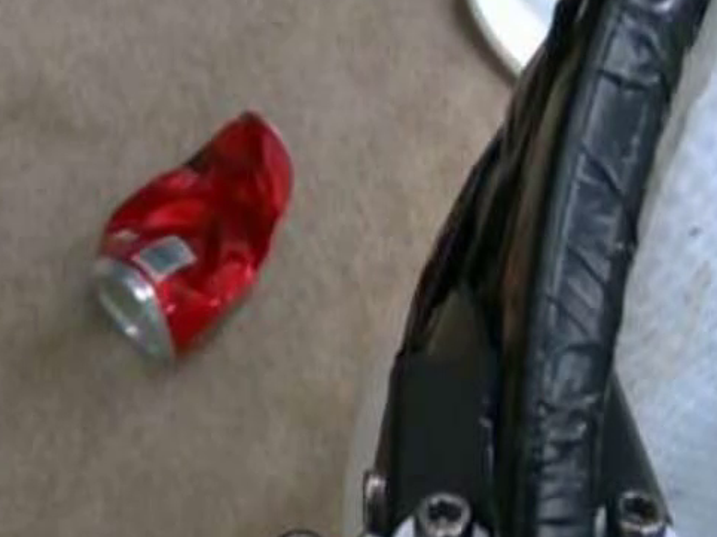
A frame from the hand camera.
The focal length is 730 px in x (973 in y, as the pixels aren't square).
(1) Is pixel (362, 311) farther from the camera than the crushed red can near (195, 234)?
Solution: yes
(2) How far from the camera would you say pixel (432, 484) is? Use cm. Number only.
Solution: 9.7
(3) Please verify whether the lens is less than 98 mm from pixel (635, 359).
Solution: no
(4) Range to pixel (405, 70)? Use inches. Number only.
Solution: 24.6
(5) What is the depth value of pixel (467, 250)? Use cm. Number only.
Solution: 13.0
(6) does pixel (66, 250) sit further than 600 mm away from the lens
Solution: no
